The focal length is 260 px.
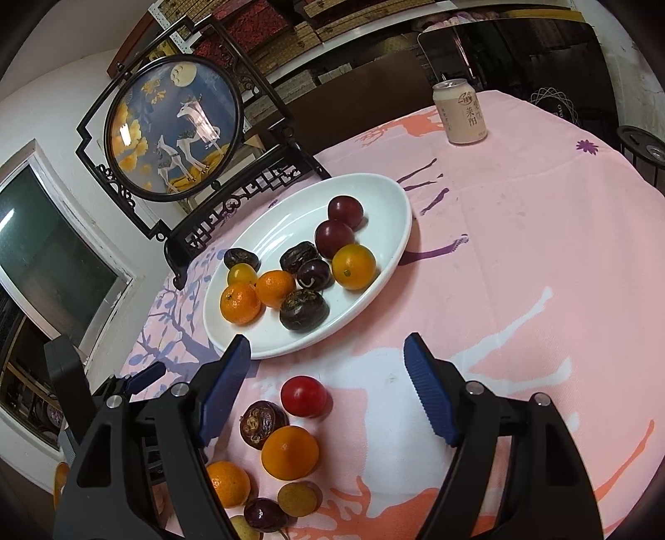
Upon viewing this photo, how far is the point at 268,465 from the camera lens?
123mm

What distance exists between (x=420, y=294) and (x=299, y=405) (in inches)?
4.68

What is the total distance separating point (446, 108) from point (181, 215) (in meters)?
1.573

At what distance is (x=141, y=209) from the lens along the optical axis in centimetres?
113.4

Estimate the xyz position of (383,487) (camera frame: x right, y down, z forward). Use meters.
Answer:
(0.031, 0.124, 0.105)

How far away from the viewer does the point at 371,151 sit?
0.428 meters

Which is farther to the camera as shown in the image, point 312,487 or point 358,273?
point 358,273

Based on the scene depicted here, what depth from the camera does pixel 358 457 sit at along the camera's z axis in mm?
126

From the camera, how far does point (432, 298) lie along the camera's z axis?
0.177m

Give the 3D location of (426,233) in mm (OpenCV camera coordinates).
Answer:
(89, -35, 222)

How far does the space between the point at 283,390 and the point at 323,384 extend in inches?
1.29

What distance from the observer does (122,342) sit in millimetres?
950

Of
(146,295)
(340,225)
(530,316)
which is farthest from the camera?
(146,295)

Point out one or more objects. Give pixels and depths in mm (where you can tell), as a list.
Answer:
- plate (387, 249)
- tangerine (227, 484)
- red tomato (304, 396): 153 mm
- orange fruit (290, 453): 123 mm
- water chestnut (264, 424)

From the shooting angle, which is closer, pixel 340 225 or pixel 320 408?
pixel 320 408

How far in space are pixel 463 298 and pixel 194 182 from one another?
0.498 metres

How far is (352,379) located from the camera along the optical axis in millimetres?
170

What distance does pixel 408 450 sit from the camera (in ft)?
0.378
